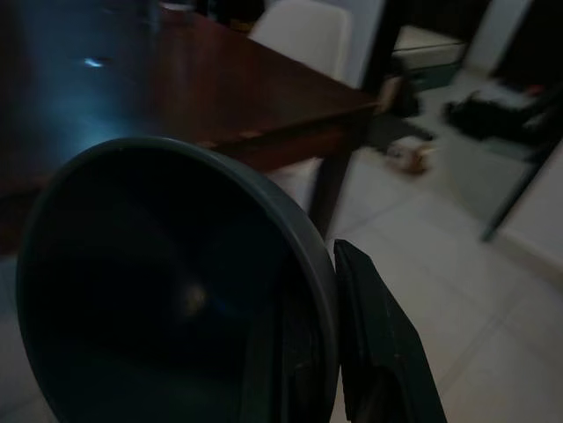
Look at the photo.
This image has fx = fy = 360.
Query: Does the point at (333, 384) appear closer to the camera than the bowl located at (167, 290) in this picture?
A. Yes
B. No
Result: A
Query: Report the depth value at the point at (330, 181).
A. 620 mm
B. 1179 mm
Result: A
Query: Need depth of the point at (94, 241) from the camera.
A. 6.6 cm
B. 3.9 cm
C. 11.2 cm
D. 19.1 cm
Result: C
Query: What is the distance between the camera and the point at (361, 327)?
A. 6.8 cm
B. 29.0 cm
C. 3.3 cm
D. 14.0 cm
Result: A
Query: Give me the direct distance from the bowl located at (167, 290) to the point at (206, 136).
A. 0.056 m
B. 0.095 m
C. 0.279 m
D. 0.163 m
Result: C
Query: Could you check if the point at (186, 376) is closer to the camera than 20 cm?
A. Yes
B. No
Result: A
